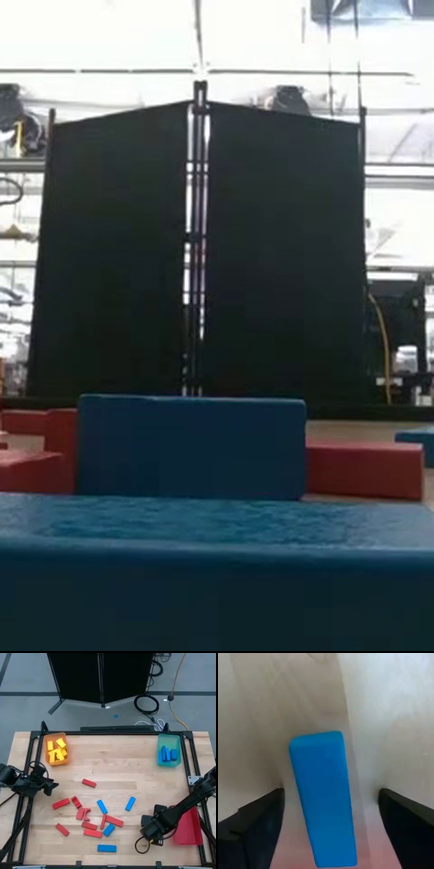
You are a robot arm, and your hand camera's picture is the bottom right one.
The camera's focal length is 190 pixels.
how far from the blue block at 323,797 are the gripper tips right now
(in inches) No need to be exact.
1

